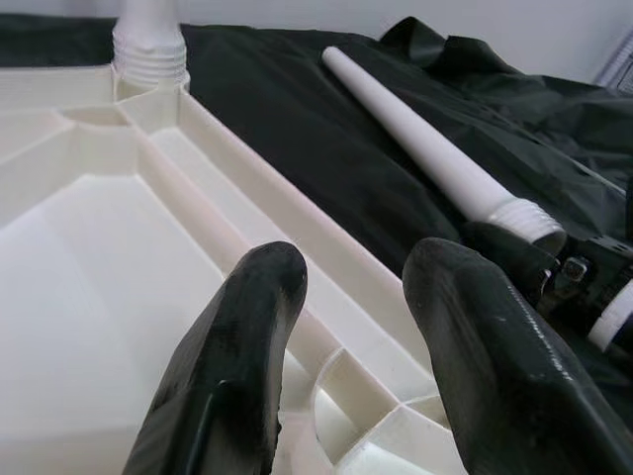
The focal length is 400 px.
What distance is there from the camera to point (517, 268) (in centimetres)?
28.1

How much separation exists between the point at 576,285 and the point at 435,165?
151mm

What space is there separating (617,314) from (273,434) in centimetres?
26.7

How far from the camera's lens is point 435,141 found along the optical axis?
1.230 ft

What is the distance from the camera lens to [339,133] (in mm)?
393

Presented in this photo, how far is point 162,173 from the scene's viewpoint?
9.52 inches

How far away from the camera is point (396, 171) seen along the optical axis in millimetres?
348

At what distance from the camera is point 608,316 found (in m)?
0.254

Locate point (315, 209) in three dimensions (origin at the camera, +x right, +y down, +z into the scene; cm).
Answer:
(-0.3, -1.6, 24.6)

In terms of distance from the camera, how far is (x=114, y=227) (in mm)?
219

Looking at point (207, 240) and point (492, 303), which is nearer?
point (492, 303)

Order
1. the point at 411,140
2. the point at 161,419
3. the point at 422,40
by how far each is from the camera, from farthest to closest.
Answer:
the point at 422,40 → the point at 411,140 → the point at 161,419

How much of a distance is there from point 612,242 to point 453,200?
11.8 cm

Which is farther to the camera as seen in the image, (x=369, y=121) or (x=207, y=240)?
(x=369, y=121)

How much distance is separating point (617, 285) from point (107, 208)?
0.313 m

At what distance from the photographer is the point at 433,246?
3.60 inches

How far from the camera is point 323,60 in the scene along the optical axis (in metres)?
0.508

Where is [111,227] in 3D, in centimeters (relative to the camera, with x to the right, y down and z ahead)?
(-11.4, -0.5, 21.9)

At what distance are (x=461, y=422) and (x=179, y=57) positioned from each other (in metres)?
0.286

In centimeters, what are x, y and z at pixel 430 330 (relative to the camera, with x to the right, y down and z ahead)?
(2.3, 1.9, 8.3)

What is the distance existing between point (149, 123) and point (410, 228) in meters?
0.203

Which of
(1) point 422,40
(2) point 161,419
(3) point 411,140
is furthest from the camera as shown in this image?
(1) point 422,40

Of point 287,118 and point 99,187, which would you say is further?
point 287,118
